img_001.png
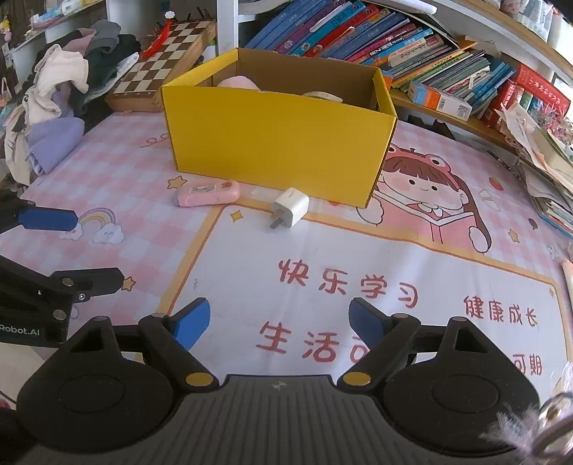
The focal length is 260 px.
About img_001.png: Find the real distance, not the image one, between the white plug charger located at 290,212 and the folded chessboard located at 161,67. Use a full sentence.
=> The direct distance between the white plug charger located at 290,212 and the folded chessboard located at 161,67 works out to 43.5cm.
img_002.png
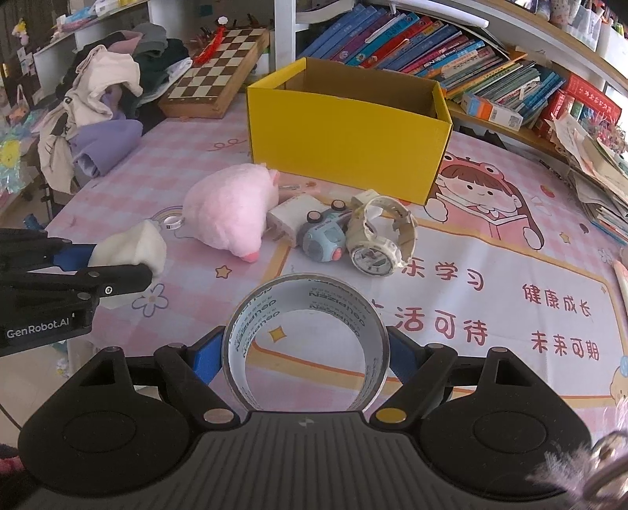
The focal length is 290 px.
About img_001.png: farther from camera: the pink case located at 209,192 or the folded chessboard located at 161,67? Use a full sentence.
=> When the pink case located at 209,192 and the folded chessboard located at 161,67 are compared by camera distance, the farther is the folded chessboard.
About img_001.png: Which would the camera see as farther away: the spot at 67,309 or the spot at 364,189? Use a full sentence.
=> From the camera's viewpoint, the farther of the spot at 67,309 and the spot at 364,189 is the spot at 364,189.
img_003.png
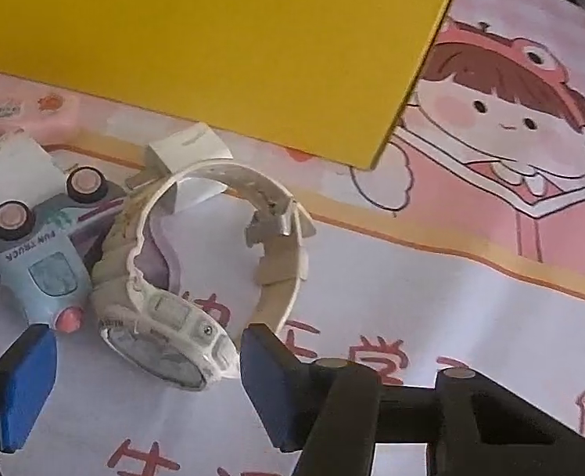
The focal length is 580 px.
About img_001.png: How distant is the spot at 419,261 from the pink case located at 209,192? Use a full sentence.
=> The direct distance between the pink case located at 209,192 and the spot at 419,261 works out to 23.3cm.
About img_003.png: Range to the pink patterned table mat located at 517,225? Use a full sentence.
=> Along the camera's viewing axis, the pink patterned table mat located at 517,225 is 29.7cm out.
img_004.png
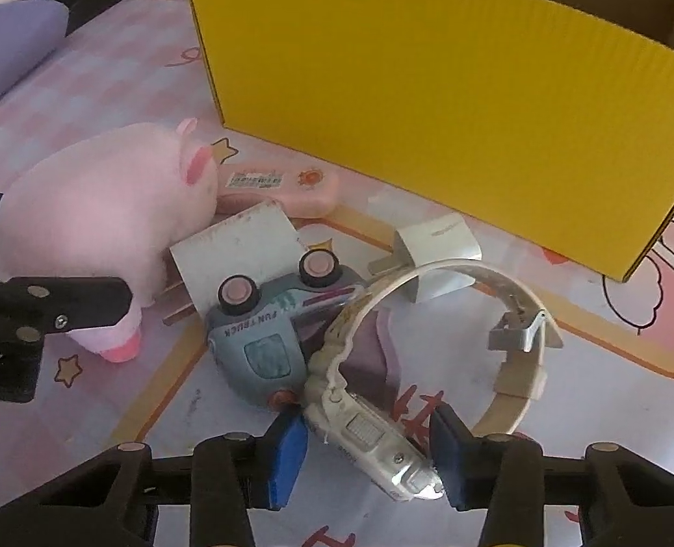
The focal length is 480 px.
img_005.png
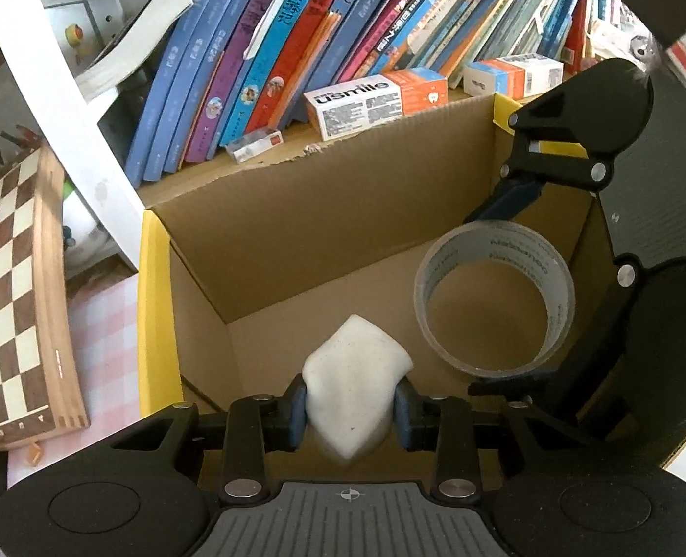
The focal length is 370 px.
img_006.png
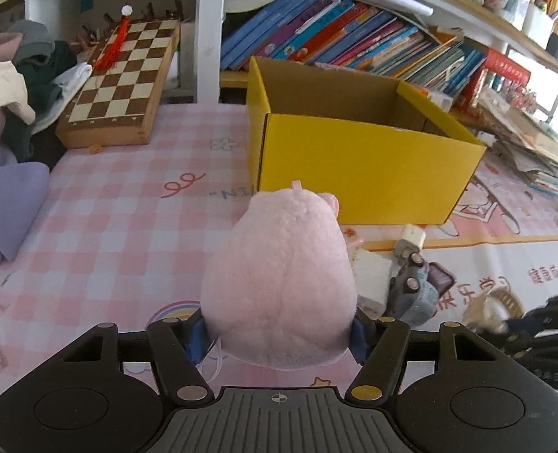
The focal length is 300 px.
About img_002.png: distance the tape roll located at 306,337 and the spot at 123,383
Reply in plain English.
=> Straight-line distance, the tape roll located at 306,337 to the spot at 123,383: 18.6cm.
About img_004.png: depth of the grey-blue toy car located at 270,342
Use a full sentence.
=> From where the picture was taken, the grey-blue toy car located at 270,342 is about 15.7cm away.
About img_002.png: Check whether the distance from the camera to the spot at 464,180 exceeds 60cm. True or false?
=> false
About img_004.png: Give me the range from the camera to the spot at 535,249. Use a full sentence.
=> The spot at 535,249 lies at roughly 21.7cm from the camera.
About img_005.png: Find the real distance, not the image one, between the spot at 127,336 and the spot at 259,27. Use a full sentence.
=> The vector from the spot at 127,336 to the spot at 259,27 has a length of 31.5cm.
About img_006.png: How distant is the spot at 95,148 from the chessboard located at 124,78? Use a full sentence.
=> The distance of the chessboard located at 124,78 from the spot at 95,148 is about 11.7cm.
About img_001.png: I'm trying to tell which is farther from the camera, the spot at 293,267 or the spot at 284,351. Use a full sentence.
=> Of the spot at 293,267 and the spot at 284,351, the one sitting further away is the spot at 293,267.
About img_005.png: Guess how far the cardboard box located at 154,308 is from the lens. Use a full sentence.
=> The z-distance from the camera to the cardboard box located at 154,308 is 14.3cm.
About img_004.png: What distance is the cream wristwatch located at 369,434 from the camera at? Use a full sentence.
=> Along the camera's viewing axis, the cream wristwatch located at 369,434 is 11.7cm out.
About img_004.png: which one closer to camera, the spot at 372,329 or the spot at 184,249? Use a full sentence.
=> Between the spot at 372,329 and the spot at 184,249, the one that comes first in depth is the spot at 372,329.
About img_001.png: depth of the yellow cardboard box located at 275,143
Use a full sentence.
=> Judging by eye, the yellow cardboard box located at 275,143 is 25.8cm from the camera.
